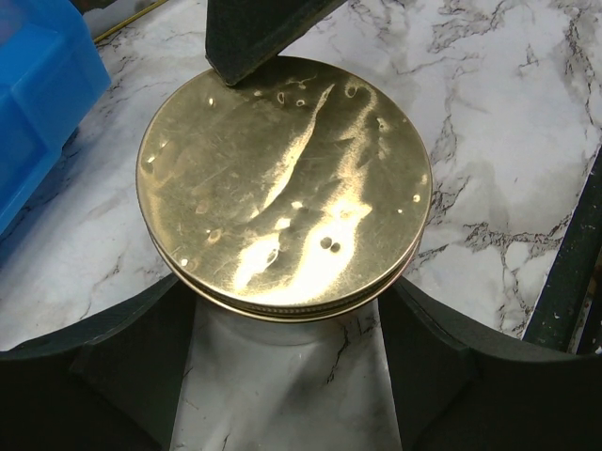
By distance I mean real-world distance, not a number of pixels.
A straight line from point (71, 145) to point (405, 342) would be 0.172 m long.
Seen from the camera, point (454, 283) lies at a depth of 0.166 m.
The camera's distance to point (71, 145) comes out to 0.174 m.
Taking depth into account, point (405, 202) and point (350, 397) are 0.084 m apart.
